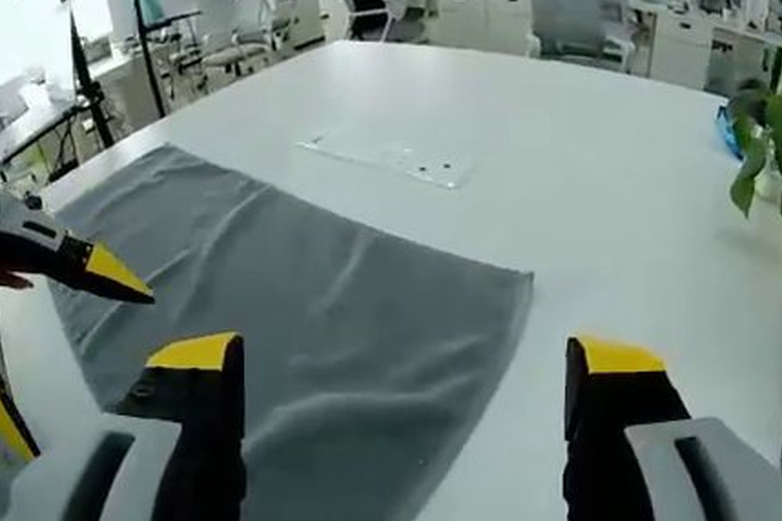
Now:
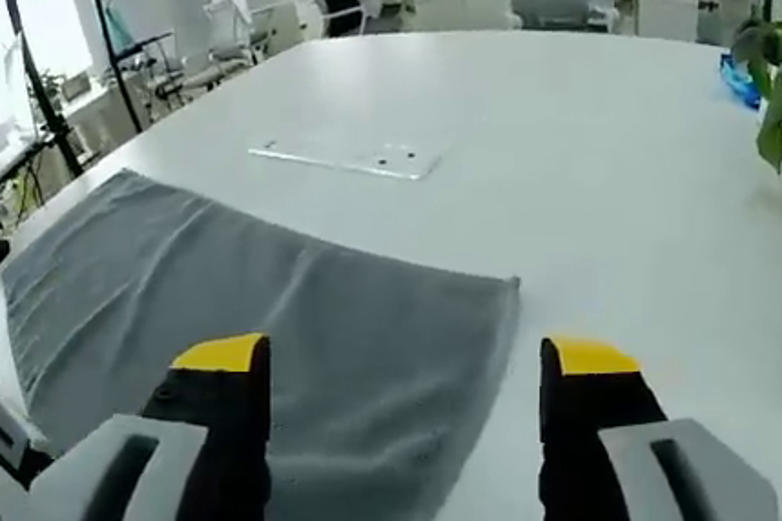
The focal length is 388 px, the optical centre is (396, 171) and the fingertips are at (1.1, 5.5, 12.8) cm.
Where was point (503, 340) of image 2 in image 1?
[520, 316]
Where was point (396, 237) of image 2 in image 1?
[437, 232]
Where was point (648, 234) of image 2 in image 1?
[635, 252]
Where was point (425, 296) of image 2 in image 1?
[466, 280]
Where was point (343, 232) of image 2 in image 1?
[393, 224]
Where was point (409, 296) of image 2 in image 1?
[451, 279]
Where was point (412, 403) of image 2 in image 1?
[453, 356]
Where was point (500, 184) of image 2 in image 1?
[521, 199]
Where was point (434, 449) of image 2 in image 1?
[470, 389]
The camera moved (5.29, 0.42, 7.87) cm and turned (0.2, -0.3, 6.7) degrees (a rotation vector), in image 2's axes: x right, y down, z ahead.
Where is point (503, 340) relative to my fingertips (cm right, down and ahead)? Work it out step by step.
In image 1: (520, 316)
Lens distortion: large, but it mostly cancels out here
Without the rotation = (520, 316) rotated by (-0.2, 0.3, -6.7) degrees = (539, 302)
Disparity in y = 302 - 340 = -38 px
Pixels from centre = 302 - 171 = 131 px
Depth = (focal length * move down - pixels from centre * move ahead) / disparity = (388 * 0.42 - 131 * 7.87) / (-38) = (162.96 - 1030.97) / (-38) = -868.01 / (-38) = 22.8 cm
Right of the camera ~ 6.9 cm
Down from the camera ~ 11.0 cm
From the fingertips = (right, down, depth) - fingertips = (6.9, 11.0, 22.8) - (1.1, 5.5, 12.8) = (5.8, 5.5, 10.0) cm
Would closing now pinch that exact spot? no
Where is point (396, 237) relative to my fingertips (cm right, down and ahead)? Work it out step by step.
In image 1: (437, 232)
Lens distortion: small
Without the rotation = (437, 232) rotated by (-0.2, 0.3, -6.7) degrees = (446, 228)
Disparity in x = 446 - 396 = 50 px
Pixels from centre = 446 - 396 = 50 px
Depth = (focal length * move right - pixels from centre * move ahead) / disparity = (388 * 5.29 - 50 * 7.87) / 50 = (2052.52 - 393.5) / 50 = 1659.02 / 50 = 33.2 cm
Right of the camera ~ 0.0 cm
Down from the camera ~ 5.8 cm
From the fingertips = (right, down, depth) - fingertips = (0.0, 5.8, 33.2) - (1.1, 5.5, 12.8) = (-1.1, 0.3, 20.4) cm
Would closing now pinch that exact spot? no
